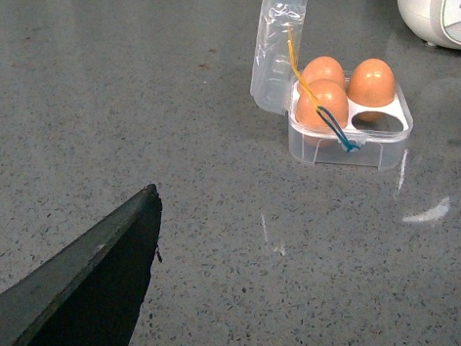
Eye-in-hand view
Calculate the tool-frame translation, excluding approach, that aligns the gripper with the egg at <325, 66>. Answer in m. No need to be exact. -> It's 0.03 meters right and 0.06 meters down in the gripper's frame.
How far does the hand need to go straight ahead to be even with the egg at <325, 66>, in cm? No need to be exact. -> 23 centimeters from the fingertips.
